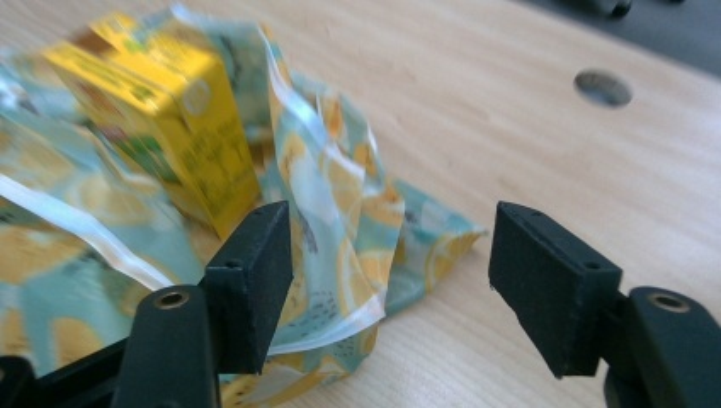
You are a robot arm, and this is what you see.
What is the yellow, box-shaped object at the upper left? A small carton
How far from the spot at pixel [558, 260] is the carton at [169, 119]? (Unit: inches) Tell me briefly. It's about 5.8 in.
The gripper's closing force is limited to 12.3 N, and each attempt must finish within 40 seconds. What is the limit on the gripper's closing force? The closing force is limited to 12.3 N.
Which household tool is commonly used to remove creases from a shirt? A clothes iron
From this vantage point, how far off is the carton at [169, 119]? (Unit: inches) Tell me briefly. Depth: 5.9 in.
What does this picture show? A robot gripper's two black fingers are open above a light wooden surface, beside a patterned bag with a yellow carton in it.
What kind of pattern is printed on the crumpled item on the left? It has a print of orange-yellow fruit shapes on a pale blue-green background.
